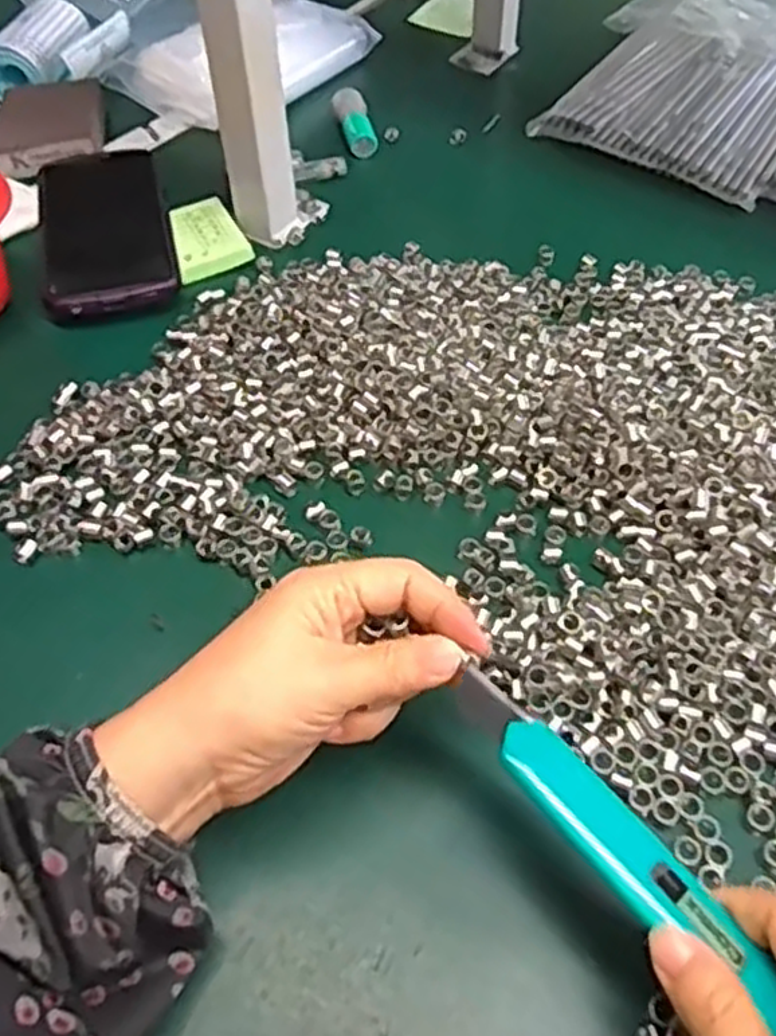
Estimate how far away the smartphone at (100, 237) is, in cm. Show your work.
Edge pixels: (108, 152), (108, 316)
True size across the line of sight: about 10.6 cm
Apparent size = 316 - 152 = 164 px
Focal length: about 890 px
Depth = focal length * true size / apparent size = 890 * 10.6 / 164 = 57.5 cm
